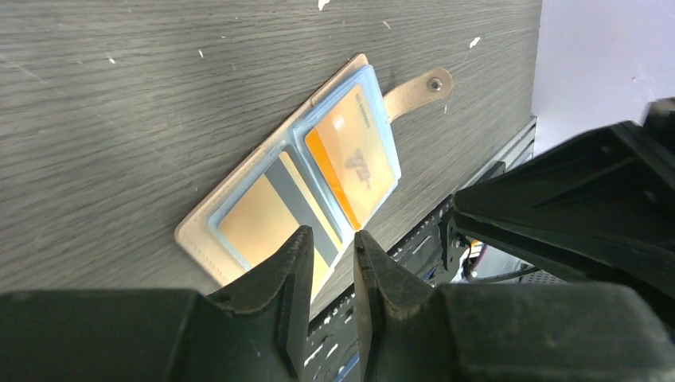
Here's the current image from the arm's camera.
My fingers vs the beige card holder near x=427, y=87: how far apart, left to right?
Right by 6.7 centimetres.
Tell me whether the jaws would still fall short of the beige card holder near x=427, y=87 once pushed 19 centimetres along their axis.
No.
